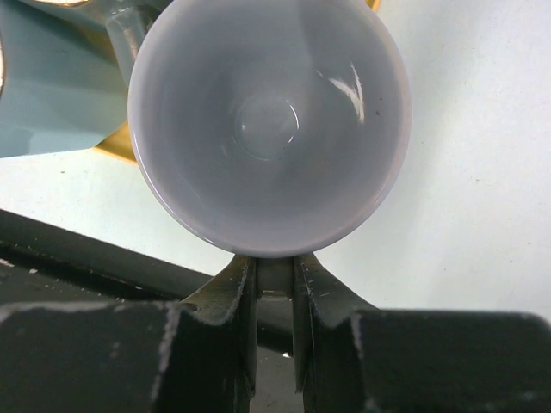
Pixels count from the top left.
farther-by the spot at 157,243 vs the spot at 64,135 ... 82 mm
the spot at 283,261 or the spot at 444,197 in front ... The spot at 283,261
the spot at 521,263 to the spot at 224,211 straight line ... 208 mm
